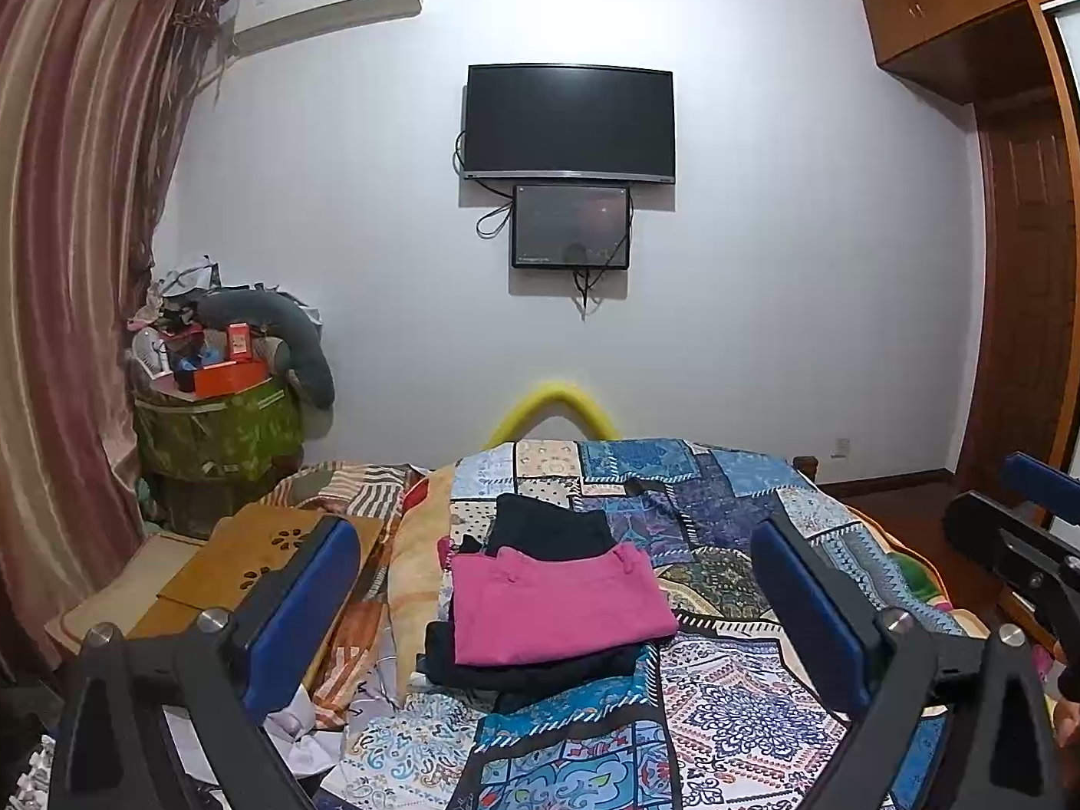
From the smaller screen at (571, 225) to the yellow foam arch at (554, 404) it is 0.6 metres.
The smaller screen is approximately 0.4 metres in width.
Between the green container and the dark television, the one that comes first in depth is the green container.
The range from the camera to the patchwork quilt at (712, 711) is 0.3 metres.
